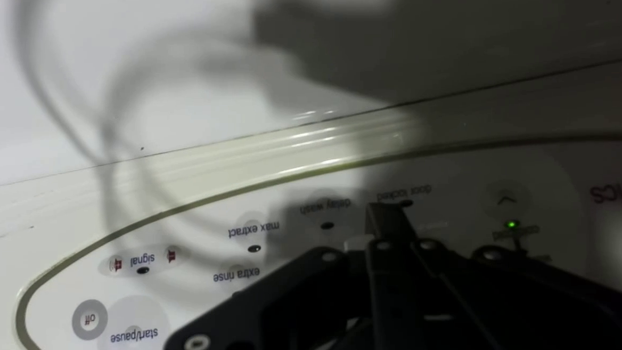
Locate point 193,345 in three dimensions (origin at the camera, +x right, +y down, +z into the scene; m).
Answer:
(-0.025, 0.037, 0.084)

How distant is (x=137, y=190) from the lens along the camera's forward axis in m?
0.200

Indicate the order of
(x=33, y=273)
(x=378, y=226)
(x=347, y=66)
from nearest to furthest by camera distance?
(x=378, y=226) < (x=347, y=66) < (x=33, y=273)

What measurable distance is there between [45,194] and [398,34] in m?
0.195

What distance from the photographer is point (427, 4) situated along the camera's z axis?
0.499 ft

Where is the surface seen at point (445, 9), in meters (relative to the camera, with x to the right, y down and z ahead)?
(0.053, -0.065, 0.154)

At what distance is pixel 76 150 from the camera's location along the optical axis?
0.200m

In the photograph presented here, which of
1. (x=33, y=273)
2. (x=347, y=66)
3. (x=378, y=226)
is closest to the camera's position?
(x=378, y=226)

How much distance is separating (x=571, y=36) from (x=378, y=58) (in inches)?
3.22

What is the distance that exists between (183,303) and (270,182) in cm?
6.9

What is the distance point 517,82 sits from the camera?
0.599ft

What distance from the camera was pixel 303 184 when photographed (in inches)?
7.37

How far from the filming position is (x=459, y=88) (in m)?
0.184

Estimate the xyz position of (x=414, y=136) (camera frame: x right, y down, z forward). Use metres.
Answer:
(0.049, -0.018, 0.185)

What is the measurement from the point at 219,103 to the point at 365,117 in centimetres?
7.0

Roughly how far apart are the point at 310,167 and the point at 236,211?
0.041m

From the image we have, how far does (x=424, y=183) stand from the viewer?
0.179m

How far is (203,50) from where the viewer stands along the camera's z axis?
0.163 m

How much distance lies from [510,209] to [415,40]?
0.084 m

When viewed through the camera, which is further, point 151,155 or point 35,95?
point 151,155

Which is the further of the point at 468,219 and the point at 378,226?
the point at 468,219

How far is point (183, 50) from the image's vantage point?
0.532ft

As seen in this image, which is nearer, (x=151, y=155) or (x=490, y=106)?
(x=490, y=106)
